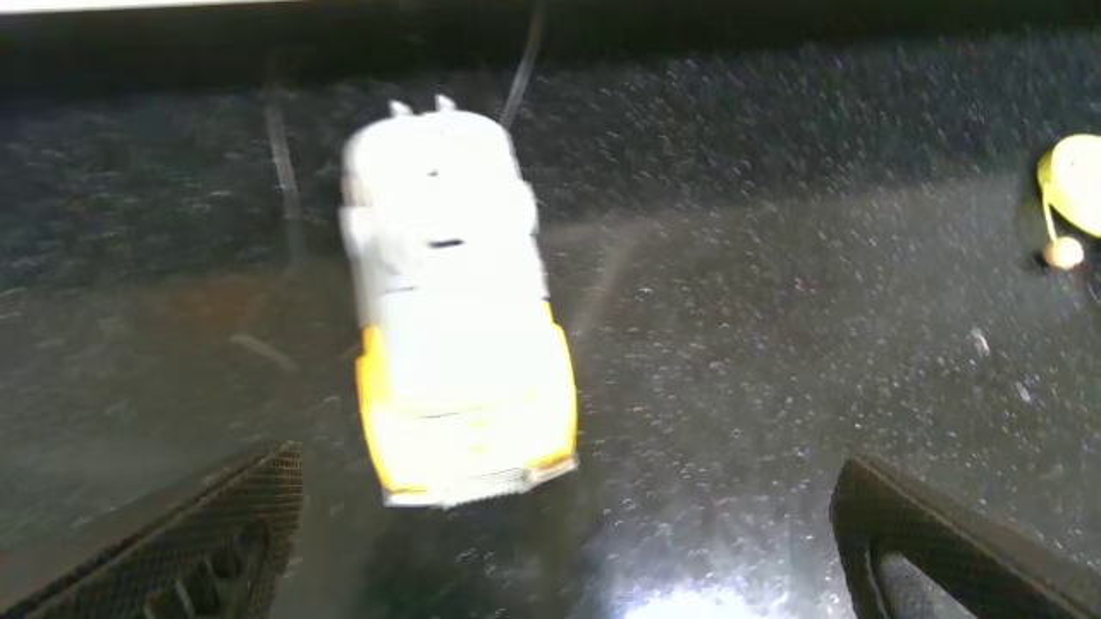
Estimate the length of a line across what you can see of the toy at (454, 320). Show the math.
Actual size ~ 10.6 cm
Opposite edges: (423, 114), (482, 497)
Size in pixels = sqrt((482 - 423)**2 + (497 - 114)**2) = 388 px
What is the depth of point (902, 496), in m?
0.081
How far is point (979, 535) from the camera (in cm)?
6.9
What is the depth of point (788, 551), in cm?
18.3
